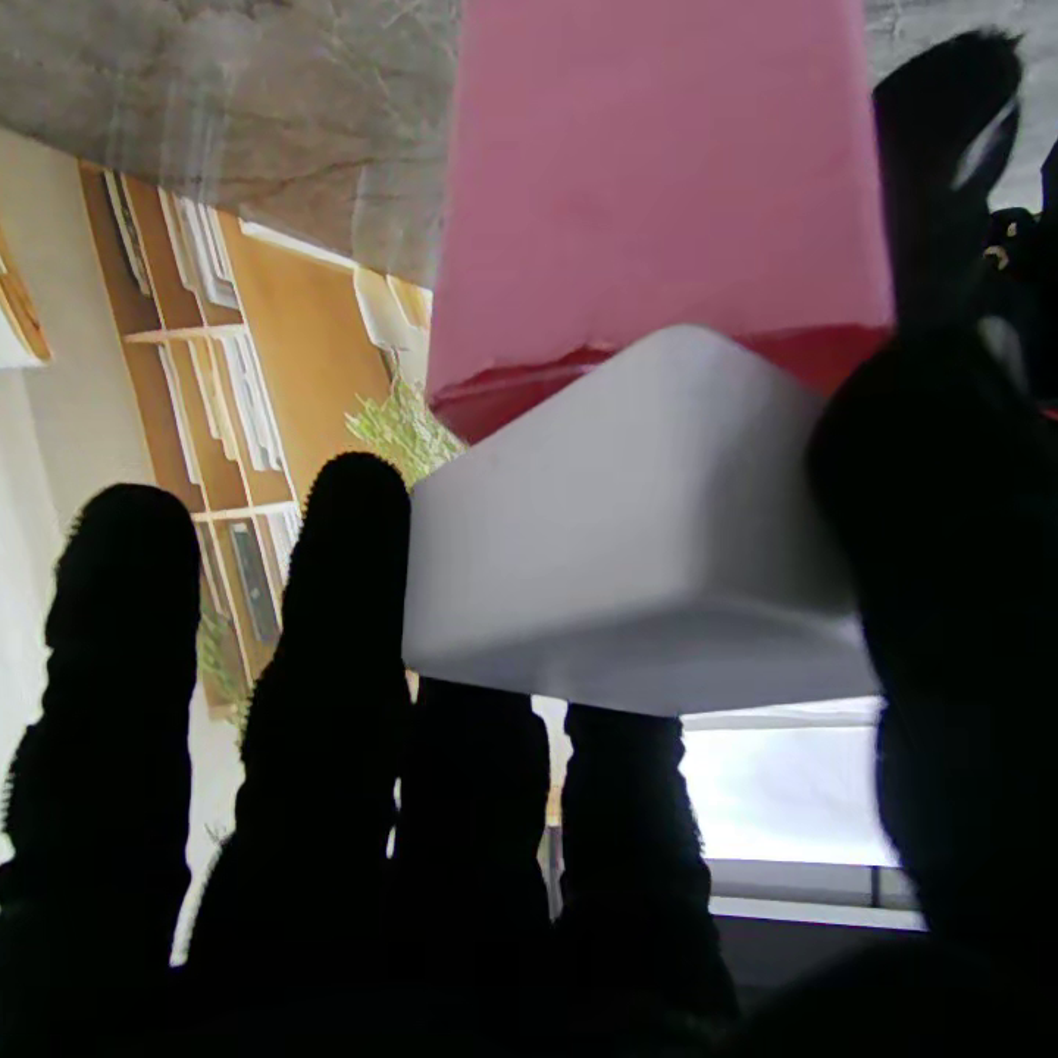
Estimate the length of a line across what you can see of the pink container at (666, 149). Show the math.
True span ≈ 5.8 cm
Edges: (448, 221), (880, 221)
Apparent span = 880 - 448 = 432 px
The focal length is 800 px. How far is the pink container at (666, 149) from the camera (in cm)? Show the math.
Depth = focal length · true span / apparent span = 800 · 5.8 / 432 = 10.7 cm
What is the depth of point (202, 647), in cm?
44.6
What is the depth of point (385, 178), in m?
0.528
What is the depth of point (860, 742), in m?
1.657
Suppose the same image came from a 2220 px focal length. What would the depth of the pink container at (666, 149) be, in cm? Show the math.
Depth = focal length · true span / apparent span = 2220 · 5.8 / 432 = 29.8 cm
